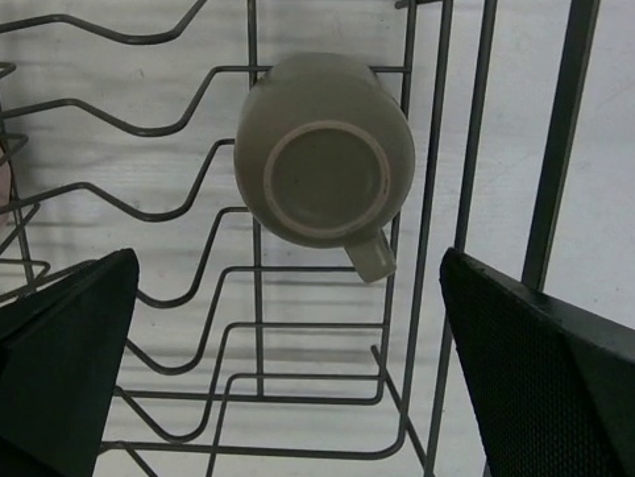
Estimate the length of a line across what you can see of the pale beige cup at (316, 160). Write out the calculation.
Physical size ≈ 6.0 cm
Edges: (234, 144), (411, 180)
Size in the image = √((411 - 234)² + (180 - 144)²) = 181 px
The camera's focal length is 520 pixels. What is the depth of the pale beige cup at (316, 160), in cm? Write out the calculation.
Distance = focal length · physical size / size in the image = 520 · 6.0 / 181 = 17.2 cm
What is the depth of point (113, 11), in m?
0.23
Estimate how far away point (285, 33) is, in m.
0.23
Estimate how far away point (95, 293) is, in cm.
11.7
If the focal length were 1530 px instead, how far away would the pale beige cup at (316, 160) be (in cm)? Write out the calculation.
Distance = focal length · physical size / size in the image = 1530 · 6.0 / 181 = 50.7 cm
